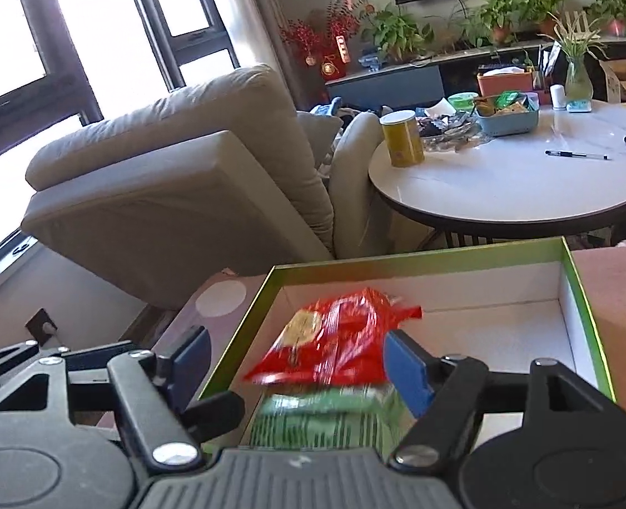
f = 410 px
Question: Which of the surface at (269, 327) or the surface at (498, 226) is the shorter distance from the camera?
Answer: The surface at (269, 327) is closest.

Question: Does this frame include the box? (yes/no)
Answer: Yes.

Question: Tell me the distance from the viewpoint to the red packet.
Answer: 0.307 metres from the camera.

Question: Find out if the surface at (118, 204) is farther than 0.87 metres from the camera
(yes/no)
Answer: No.

